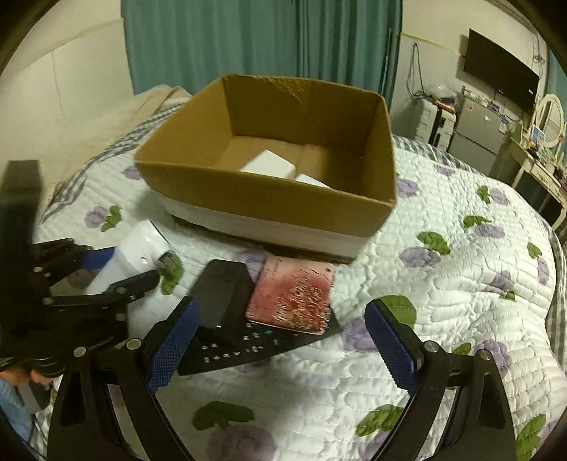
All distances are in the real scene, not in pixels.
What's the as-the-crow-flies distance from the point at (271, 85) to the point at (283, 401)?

33.3cm.

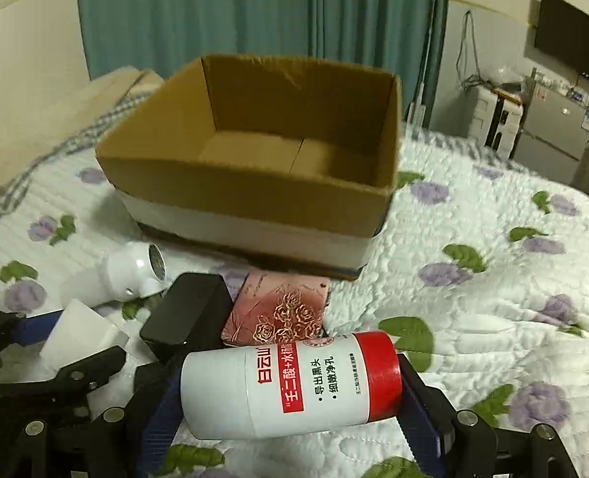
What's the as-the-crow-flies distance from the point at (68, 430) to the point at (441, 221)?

30.7cm.

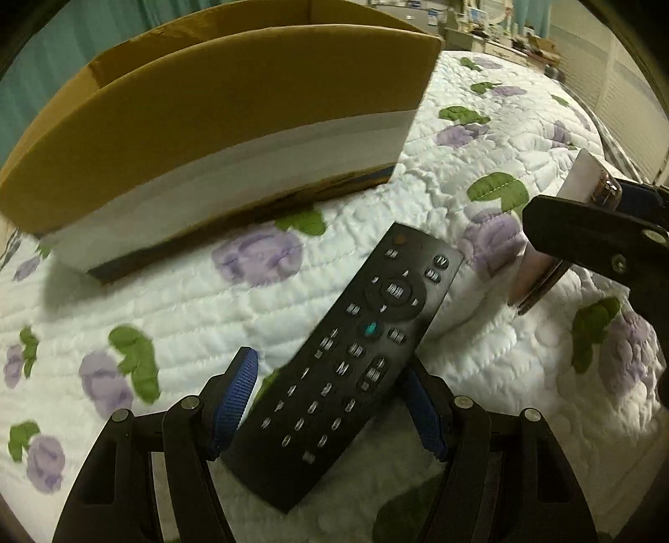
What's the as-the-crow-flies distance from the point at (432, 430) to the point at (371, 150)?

12.6cm.

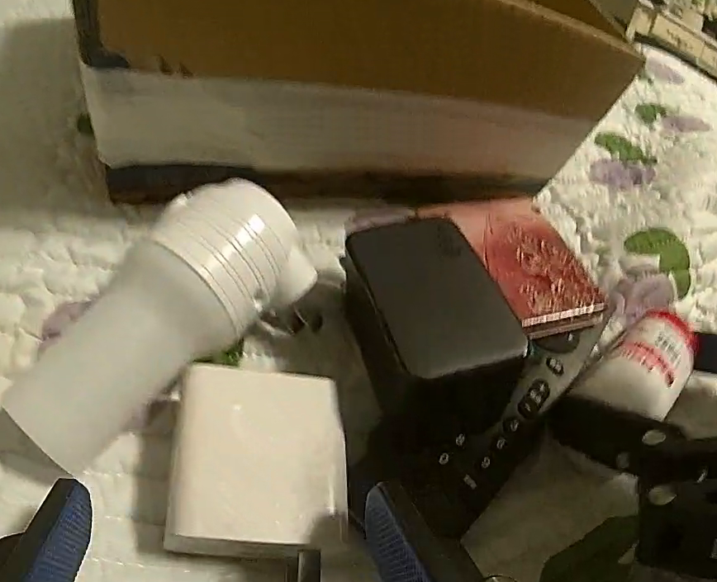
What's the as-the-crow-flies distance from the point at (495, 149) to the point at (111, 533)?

19.6cm.

